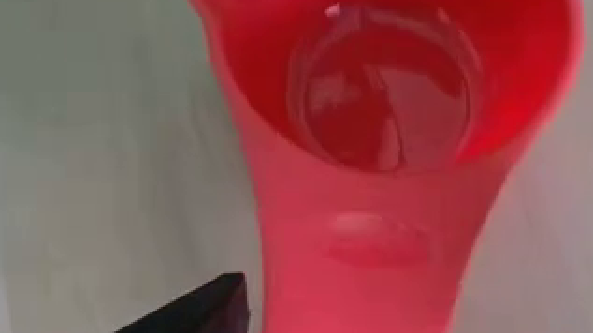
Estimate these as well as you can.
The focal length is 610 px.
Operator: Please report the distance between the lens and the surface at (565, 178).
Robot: 15.0cm.
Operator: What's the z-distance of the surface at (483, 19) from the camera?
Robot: 14.6cm.
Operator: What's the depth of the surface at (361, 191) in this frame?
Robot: 11.6cm.
